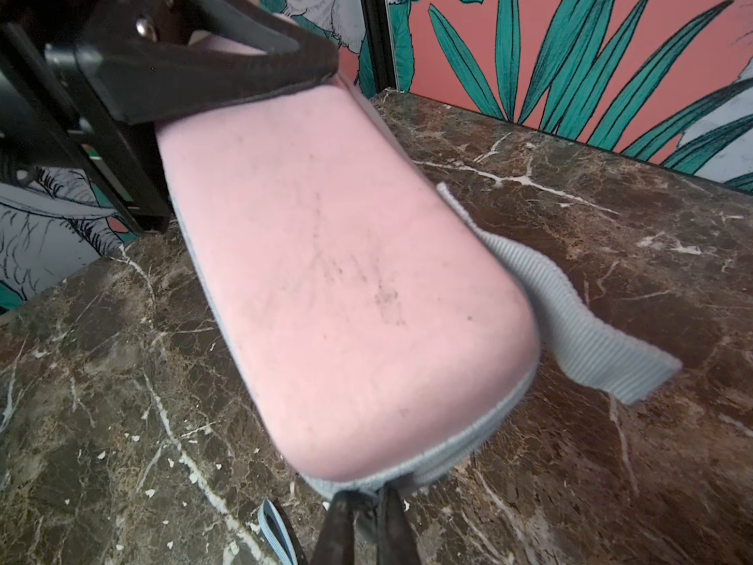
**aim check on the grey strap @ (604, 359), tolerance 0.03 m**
Nope.

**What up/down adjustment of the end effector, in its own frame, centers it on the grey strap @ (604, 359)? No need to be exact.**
Up 4 cm.

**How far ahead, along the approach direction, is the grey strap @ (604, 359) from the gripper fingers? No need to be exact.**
Approx. 1 cm.

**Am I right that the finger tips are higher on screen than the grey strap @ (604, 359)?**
Nope.

